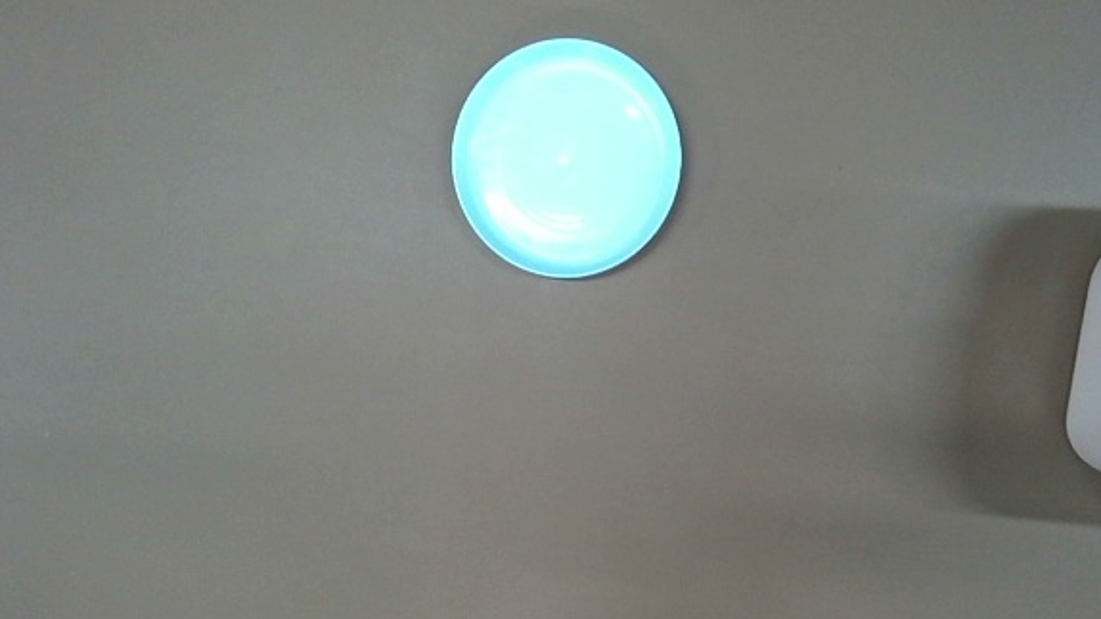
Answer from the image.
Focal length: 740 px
the light blue plate at pixel (567, 135) camera distance: 599 mm.
the light blue plate at pixel (567, 135) breadth: 184 mm.
